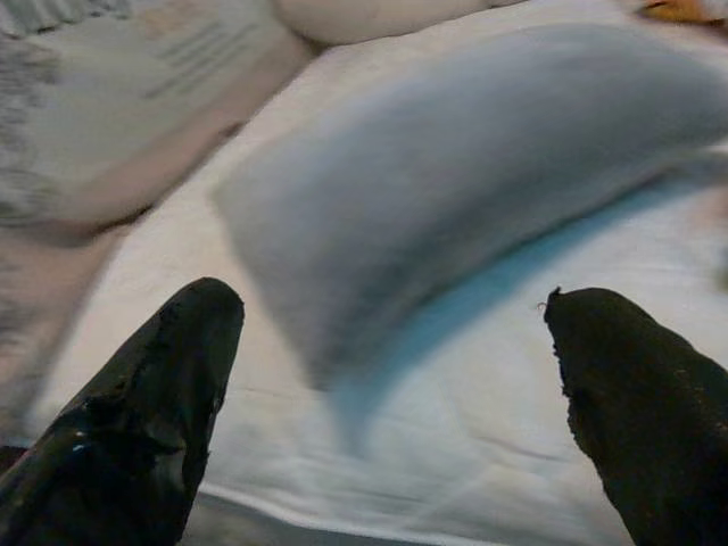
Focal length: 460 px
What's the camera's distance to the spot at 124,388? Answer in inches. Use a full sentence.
The range from the camera to the spot at 124,388 is 2.5 inches.
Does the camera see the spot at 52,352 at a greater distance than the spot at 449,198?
Yep
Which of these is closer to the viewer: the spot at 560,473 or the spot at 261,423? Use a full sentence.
Of the spot at 560,473 and the spot at 261,423, the lower depth value goes to the spot at 560,473.
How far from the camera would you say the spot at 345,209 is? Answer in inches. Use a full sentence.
The camera is separated from the spot at 345,209 by 11.4 inches.
